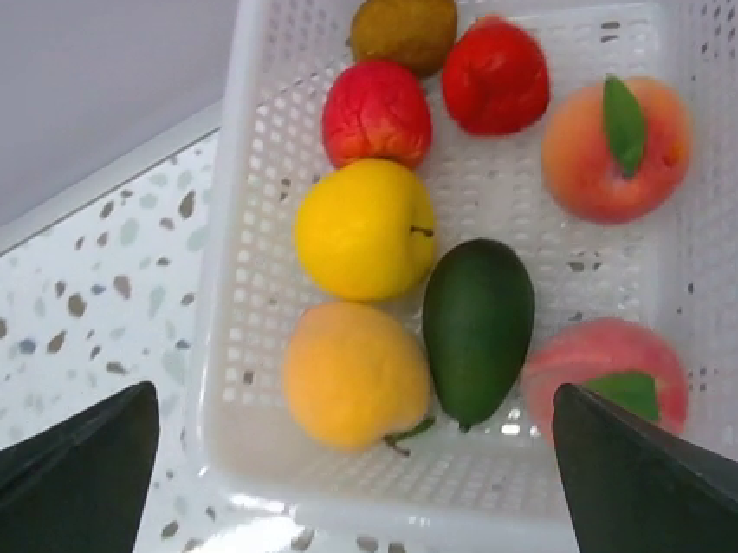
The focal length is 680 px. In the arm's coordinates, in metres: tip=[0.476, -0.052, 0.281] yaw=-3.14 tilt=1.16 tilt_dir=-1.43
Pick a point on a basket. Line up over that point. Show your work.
Basket: pixel (246, 155)
Going straight down, the gripper lands at: (496, 462)
Offset right in the image ≈ -0.110 m
Offset up in the image ≈ 0.154 m
Image right, in the arm's axes = (cos(yaw), sin(yaw)) = (cos(-3.14), sin(-3.14)) = (-1.000, -0.002)
Image up, in the arm's axes = (-sin(yaw), cos(yaw)) = (0.002, -1.000)
Move = offset right * image right + offset up * image up = -0.110 * (-1.000, -0.002) + 0.154 * (0.002, -1.000) = (0.110, -0.154) m
Target = tip + move = (0.476, -0.052) + (0.110, -0.154) = (0.586, -0.206) m
Length of the move = sqrt(0.110^2 + (-0.154)^2) = 0.189 m
Already lined up (within 0.02 m)? 0.189 >= 0.02, so no
